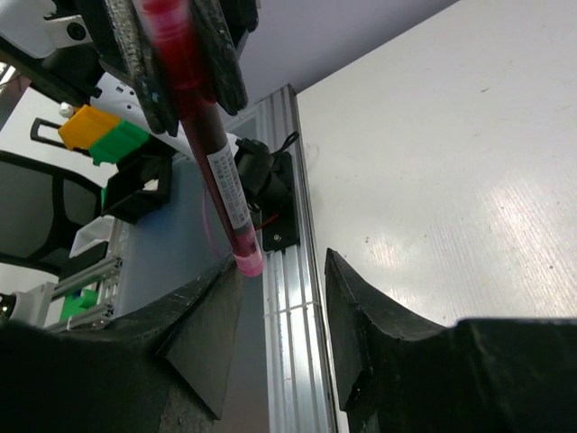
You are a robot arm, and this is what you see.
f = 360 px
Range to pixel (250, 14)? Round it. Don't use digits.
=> thirteen centimetres
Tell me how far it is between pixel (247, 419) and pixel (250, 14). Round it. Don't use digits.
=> fifty-two centimetres
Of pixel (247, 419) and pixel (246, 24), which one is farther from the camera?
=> pixel (247, 419)
